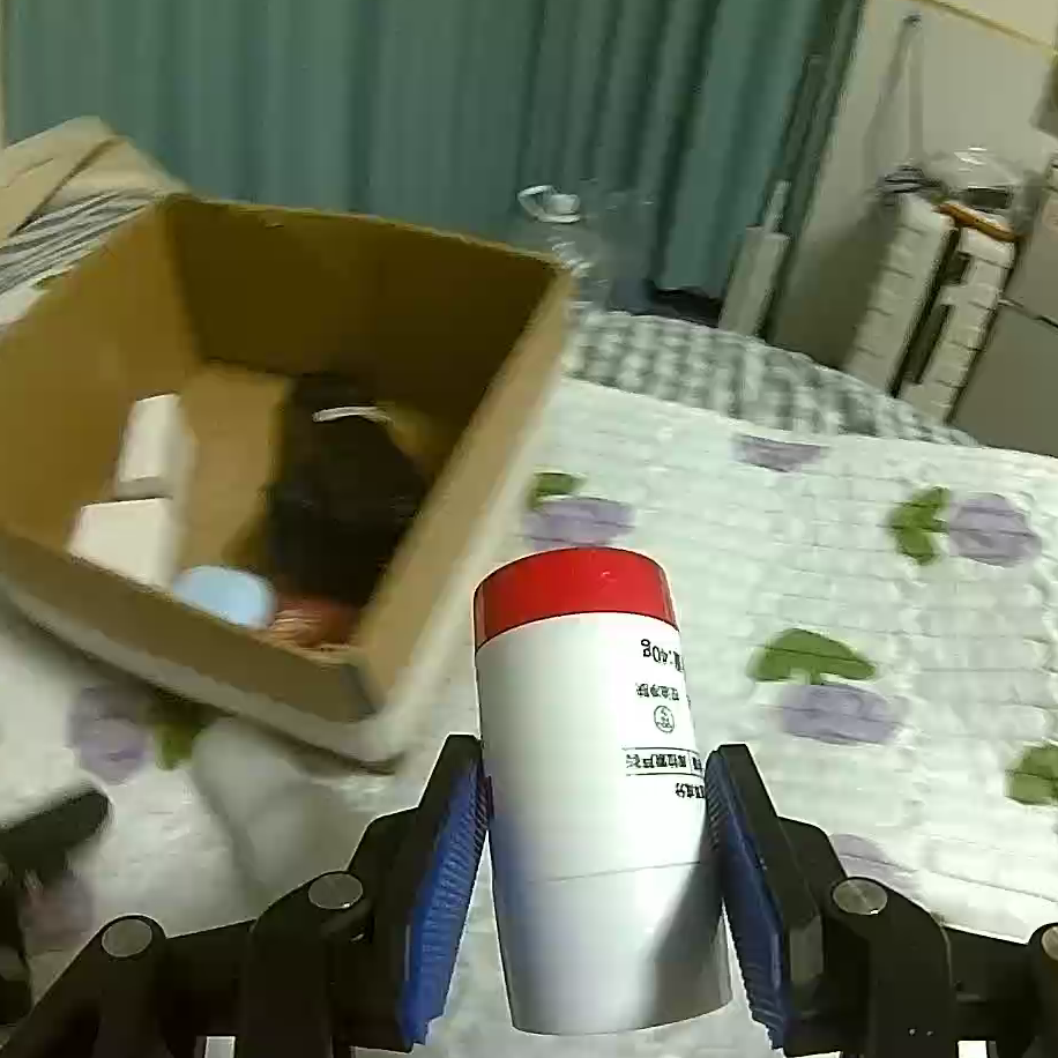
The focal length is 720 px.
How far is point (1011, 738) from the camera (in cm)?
23.7
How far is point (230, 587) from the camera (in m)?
0.260
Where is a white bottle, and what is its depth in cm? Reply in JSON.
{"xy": [608, 895], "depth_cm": 9.0}
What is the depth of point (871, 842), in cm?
19.9
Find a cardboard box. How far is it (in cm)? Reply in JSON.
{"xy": [203, 300], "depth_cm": 31.5}
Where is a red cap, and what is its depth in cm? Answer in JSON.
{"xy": [563, 582], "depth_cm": 10.3}
